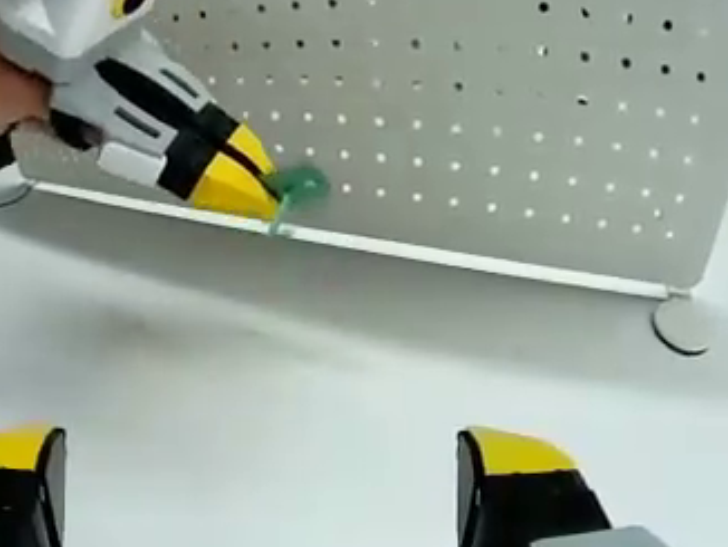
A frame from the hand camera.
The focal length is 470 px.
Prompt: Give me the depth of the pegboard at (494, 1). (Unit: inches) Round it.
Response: Around 9 inches.

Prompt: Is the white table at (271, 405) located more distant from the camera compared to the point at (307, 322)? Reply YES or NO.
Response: NO

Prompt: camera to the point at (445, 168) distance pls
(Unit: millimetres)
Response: Maybe 303 millimetres.

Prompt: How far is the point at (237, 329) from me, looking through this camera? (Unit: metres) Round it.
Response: Looks like 0.29 metres.

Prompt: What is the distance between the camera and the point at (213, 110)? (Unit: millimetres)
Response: Around 237 millimetres.

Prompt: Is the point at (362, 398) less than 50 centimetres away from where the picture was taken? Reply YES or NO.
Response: YES

